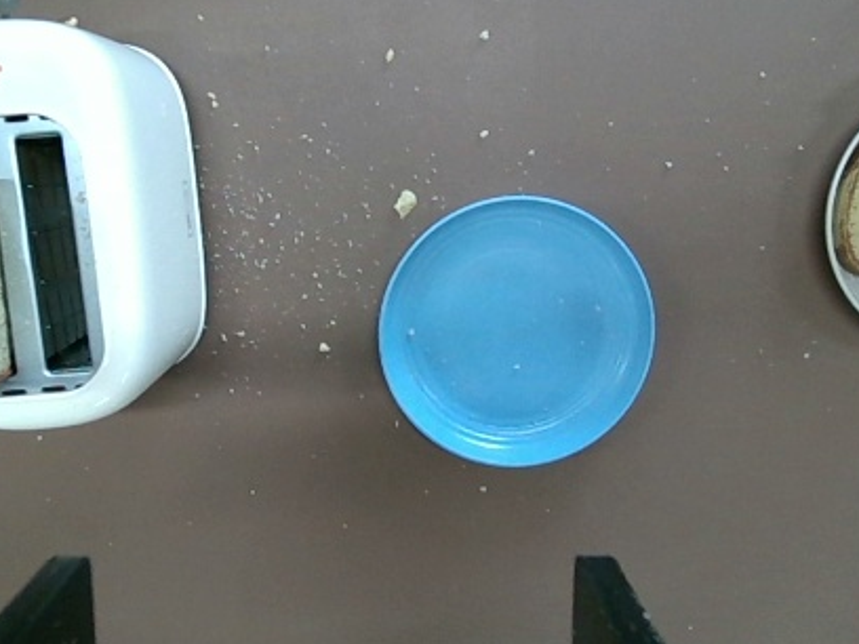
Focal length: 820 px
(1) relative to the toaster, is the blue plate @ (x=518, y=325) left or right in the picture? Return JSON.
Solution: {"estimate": "right"}
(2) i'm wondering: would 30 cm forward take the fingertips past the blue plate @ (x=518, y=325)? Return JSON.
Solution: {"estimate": false}
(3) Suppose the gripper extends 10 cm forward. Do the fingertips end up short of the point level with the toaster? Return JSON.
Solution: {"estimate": true}
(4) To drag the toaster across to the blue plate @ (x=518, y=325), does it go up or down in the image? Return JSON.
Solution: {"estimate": "down"}
